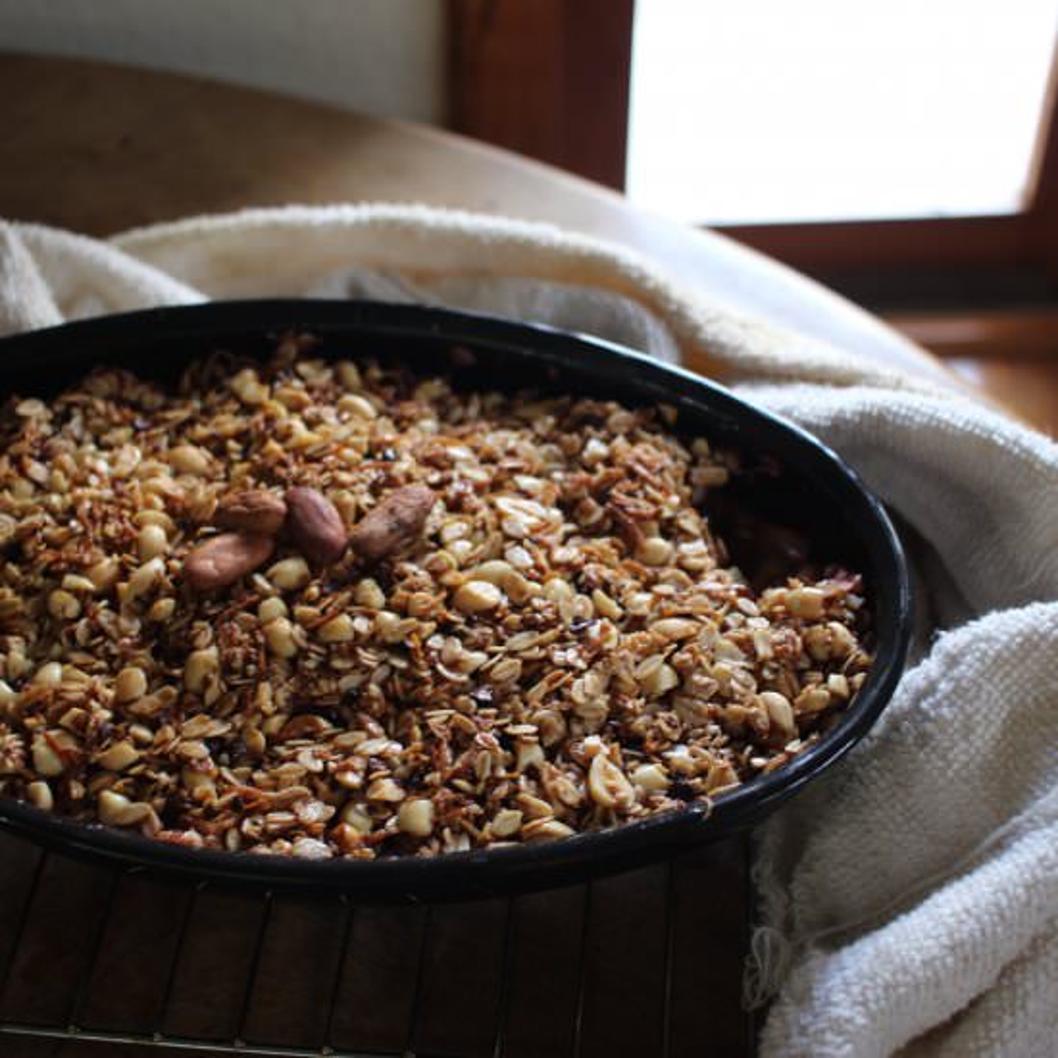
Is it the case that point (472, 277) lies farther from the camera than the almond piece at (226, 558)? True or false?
True.
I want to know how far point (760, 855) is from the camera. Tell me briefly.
I'd say 0.605 m.
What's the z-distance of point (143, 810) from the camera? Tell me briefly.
That's 0.562 m.
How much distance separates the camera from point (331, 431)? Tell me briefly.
Roughly 0.644 m.
